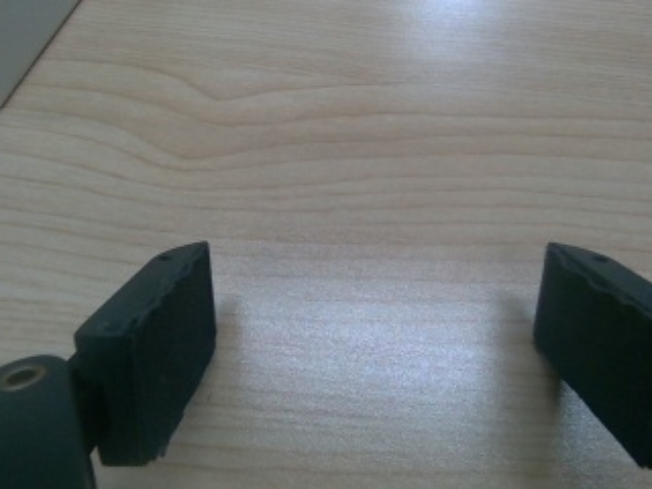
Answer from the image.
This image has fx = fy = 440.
Quick check: how far is pixel column 286, row 227 from pixel column 600, row 453 in mm? Return JSON.
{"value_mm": 89}
What's the z-distance of pixel column 600, row 453 from the camera in mm? Return JSON.
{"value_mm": 92}
Please tell me the depth of pixel column 490, row 278 as seen from the camera. Answer in mm. Return JSON.
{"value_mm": 112}
